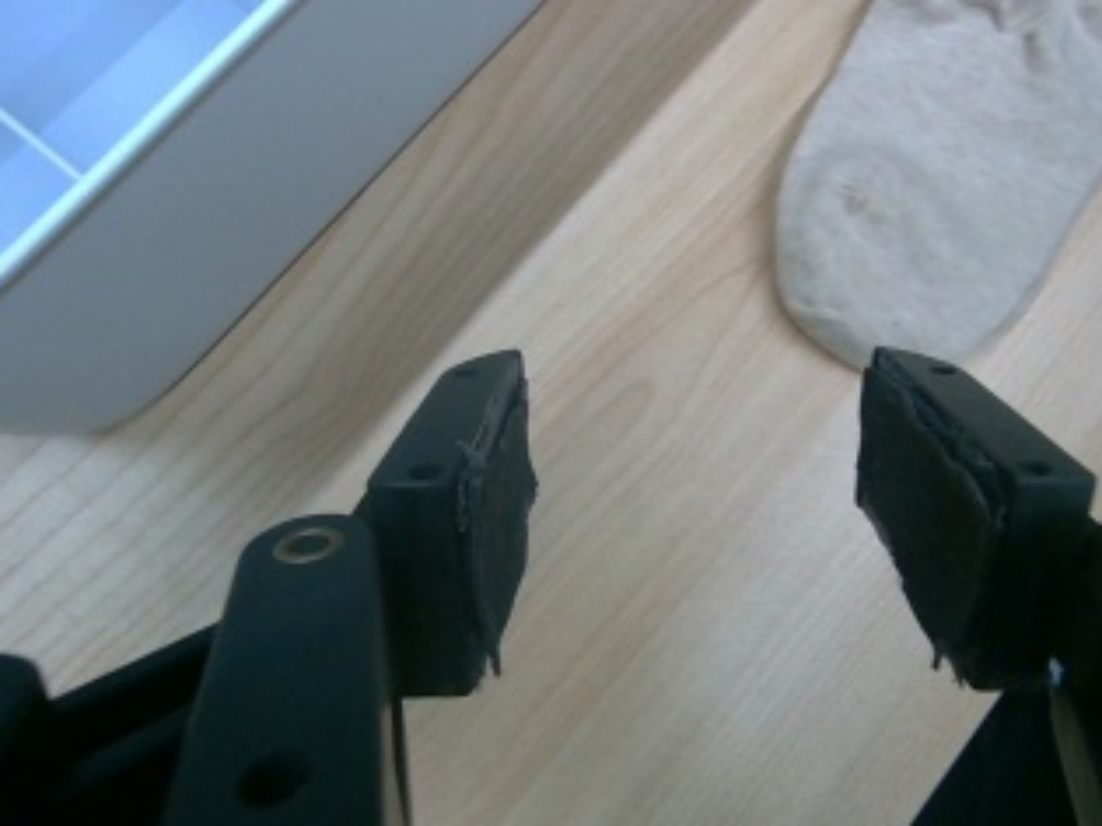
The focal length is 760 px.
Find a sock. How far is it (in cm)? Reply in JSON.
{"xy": [970, 120], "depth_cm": 21.9}
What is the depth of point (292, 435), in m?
0.19
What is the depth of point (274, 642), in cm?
6.1
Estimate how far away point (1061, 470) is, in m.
0.08
